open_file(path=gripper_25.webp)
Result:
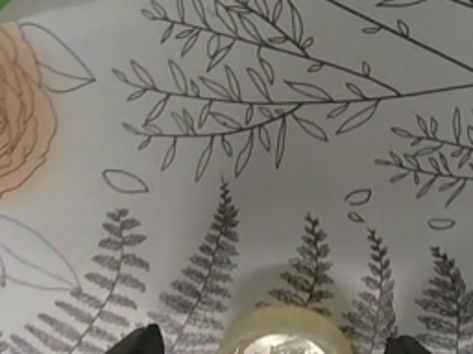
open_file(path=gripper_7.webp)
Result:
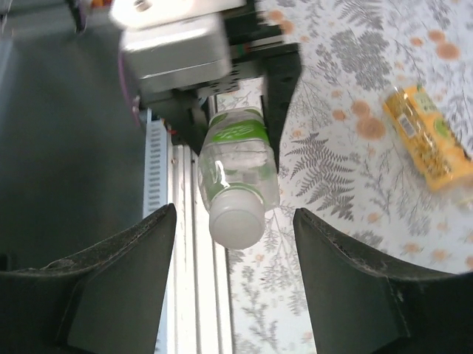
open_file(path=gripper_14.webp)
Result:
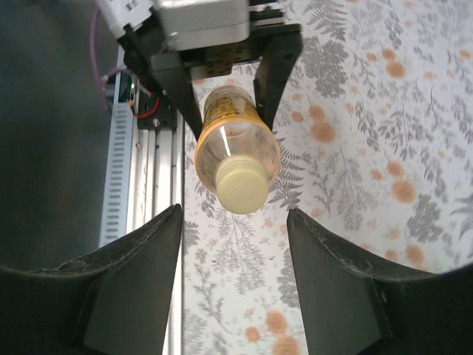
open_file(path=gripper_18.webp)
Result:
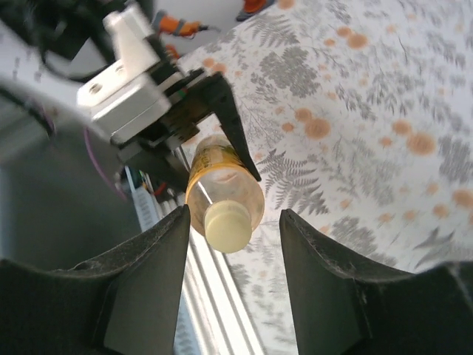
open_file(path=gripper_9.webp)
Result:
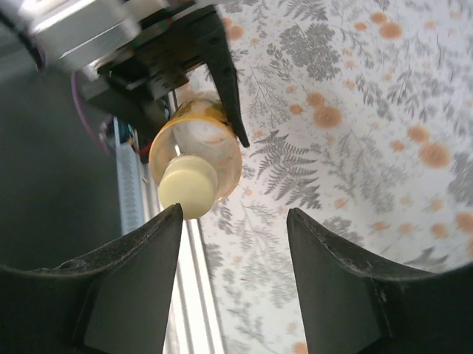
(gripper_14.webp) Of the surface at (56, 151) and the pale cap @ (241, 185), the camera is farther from the surface at (56, 151).
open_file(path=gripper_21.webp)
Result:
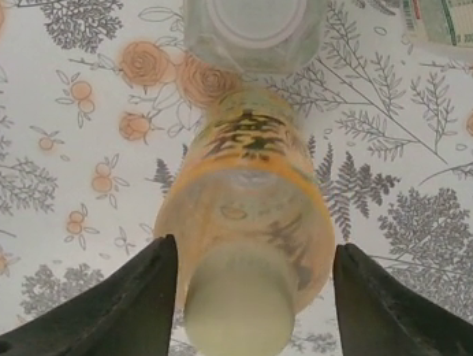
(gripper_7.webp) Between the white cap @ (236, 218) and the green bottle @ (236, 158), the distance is 48 millimeters.
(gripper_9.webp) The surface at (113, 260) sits 80 millimeters from the camera.
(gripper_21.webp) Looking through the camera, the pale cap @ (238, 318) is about 137 millimeters away.
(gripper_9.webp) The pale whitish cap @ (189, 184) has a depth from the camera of 149 millimeters.
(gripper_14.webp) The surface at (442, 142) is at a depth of 538 millimeters.
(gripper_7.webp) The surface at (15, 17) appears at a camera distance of 721 millimeters.
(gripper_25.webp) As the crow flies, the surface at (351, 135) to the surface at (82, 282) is 66 millimeters.
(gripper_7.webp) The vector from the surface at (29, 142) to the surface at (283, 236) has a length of 515 millimeters.
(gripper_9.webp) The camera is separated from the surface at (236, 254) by 442 millimeters.
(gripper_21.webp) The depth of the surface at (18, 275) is 375 millimeters.
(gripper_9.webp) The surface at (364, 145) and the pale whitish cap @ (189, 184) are 397 millimeters apart.
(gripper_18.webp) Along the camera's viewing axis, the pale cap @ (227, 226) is 179 millimeters out.
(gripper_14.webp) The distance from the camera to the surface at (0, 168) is 496 millimeters.
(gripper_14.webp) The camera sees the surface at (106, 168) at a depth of 502 millimeters.
